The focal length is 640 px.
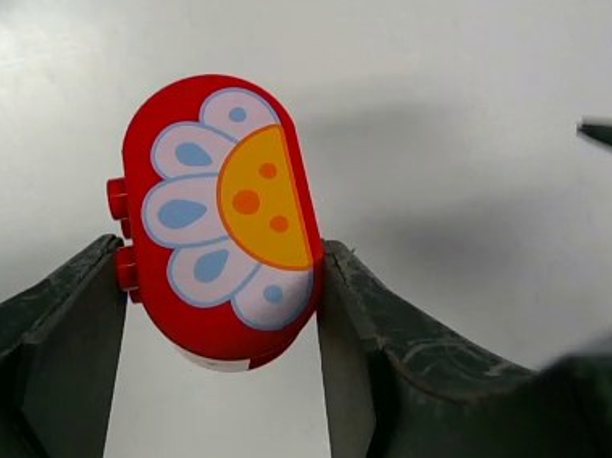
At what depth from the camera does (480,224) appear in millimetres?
504

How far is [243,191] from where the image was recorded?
0.134 meters

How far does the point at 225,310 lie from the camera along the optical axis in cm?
12.8

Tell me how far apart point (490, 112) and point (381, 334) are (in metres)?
0.447

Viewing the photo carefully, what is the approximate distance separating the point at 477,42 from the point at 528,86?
0.068 m

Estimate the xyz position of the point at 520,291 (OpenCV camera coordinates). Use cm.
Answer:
(17.3, 4.9, 53.6)

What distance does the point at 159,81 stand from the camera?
0.346m

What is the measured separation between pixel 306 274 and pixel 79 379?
0.163ft

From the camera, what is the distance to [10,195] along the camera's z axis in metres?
0.305

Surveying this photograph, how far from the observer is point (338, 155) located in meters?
0.421

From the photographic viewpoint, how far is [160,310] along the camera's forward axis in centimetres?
12.8

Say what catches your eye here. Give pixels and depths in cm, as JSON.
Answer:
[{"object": "red oval lego", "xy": [217, 221], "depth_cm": 13.2}]

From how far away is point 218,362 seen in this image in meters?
0.131

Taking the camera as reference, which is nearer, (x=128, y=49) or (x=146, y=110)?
(x=146, y=110)

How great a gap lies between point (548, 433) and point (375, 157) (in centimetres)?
40.1

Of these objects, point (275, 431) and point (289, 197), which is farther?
point (275, 431)

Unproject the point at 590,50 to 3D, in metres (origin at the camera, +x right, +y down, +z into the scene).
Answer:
(0.251, -0.159, 0.575)

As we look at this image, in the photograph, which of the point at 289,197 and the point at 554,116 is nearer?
the point at 289,197
